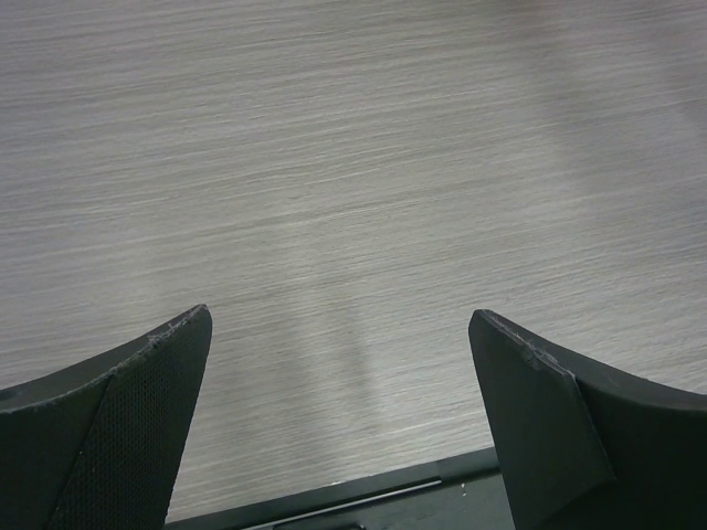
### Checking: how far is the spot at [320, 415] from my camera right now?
13.9 inches or so.

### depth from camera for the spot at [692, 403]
2.8 inches or so.

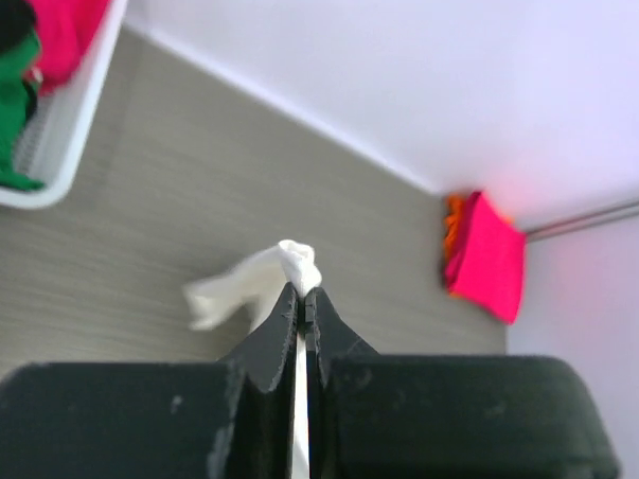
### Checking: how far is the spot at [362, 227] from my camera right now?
29.7 inches or so.

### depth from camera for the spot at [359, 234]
29.3 inches or so.

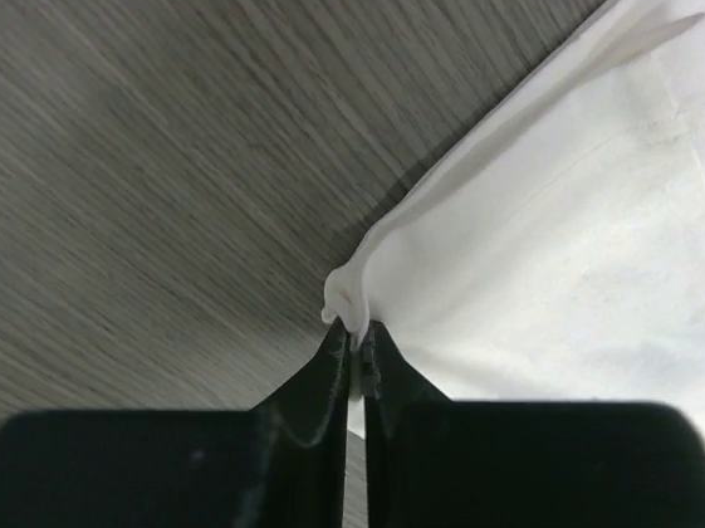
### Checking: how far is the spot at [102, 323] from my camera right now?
5.4 inches or so.

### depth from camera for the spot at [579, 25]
5.2 inches or so.

